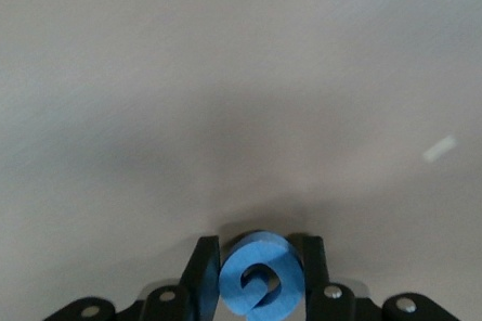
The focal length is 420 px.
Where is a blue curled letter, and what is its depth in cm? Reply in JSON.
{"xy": [259, 280], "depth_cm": 14.5}
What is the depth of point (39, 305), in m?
0.17
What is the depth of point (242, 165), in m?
0.16
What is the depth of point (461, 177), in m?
0.16
